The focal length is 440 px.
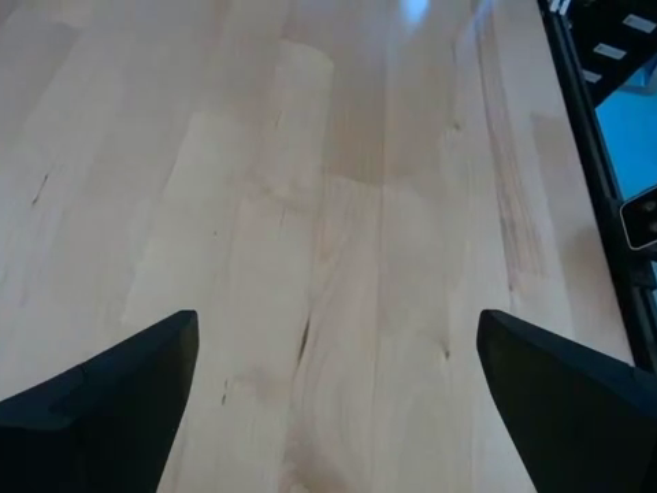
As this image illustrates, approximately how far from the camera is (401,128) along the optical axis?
35.6 cm

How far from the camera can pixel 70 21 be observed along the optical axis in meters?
0.307

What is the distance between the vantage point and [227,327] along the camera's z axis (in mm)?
235

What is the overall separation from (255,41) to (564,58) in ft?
1.108

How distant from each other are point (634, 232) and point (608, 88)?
19.07 inches

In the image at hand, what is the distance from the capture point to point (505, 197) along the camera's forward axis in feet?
1.160

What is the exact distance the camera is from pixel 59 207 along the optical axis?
237mm

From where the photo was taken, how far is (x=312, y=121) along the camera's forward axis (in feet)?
1.082

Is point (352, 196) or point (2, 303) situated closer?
point (2, 303)

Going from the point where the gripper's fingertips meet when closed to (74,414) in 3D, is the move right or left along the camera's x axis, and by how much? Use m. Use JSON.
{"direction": "left", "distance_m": 0.035}

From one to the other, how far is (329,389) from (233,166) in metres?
0.153

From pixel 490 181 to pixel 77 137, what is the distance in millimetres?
298

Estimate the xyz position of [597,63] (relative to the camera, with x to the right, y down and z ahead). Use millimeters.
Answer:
(397, -271, 689)

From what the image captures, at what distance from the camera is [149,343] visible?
0.082m

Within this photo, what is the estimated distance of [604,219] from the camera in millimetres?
379

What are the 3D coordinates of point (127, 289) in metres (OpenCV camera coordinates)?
(-0.107, 0.023, 0.228)

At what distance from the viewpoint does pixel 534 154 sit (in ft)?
1.287

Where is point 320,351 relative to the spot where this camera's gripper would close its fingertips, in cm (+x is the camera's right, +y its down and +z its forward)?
(-0.6, 3.8, 13.6)

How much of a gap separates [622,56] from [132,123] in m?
0.708

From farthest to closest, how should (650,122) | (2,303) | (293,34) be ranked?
(650,122)
(293,34)
(2,303)

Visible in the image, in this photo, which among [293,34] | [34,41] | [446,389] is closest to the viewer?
[446,389]

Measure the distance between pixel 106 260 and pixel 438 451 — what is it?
207mm

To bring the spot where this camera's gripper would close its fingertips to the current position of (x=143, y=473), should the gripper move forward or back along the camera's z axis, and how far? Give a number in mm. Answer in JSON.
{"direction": "back", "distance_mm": 34}

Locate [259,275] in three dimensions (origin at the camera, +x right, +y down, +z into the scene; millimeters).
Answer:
(-41, 17, 256)

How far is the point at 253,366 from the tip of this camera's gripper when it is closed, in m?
0.134

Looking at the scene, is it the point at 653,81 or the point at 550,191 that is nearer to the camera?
the point at 550,191

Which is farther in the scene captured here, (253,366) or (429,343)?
(429,343)
